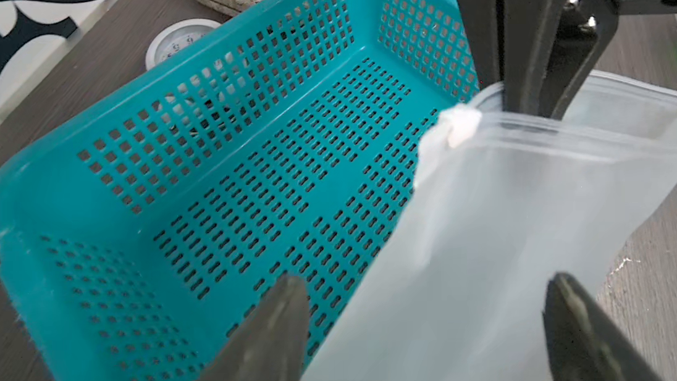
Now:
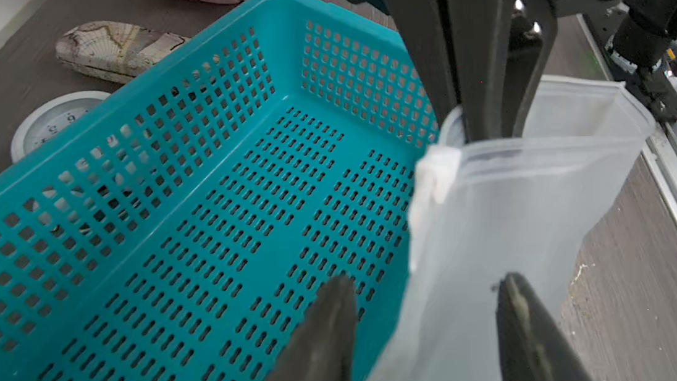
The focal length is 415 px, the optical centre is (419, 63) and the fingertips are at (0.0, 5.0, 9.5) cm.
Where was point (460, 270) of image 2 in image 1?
[473, 222]
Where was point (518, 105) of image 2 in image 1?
[561, 92]
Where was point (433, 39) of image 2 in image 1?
[486, 19]
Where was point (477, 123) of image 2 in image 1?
[515, 100]
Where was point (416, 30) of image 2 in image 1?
[472, 10]
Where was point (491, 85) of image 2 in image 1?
[532, 68]
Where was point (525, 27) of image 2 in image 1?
[580, 20]
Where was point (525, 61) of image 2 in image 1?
[577, 52]
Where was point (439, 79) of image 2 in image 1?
[487, 56]
